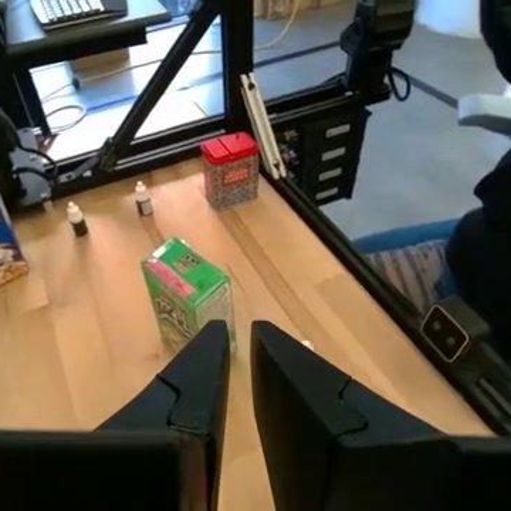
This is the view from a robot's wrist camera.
How much further along its pointing direction must the tool tip go to reach the level of the green carton located at (186, 283)?
(A) 0.246 m
(B) 0.387 m
(A)
How far do I need to slide sideways to line up with the green carton located at (186, 283) (m)?
Left by 0.016 m
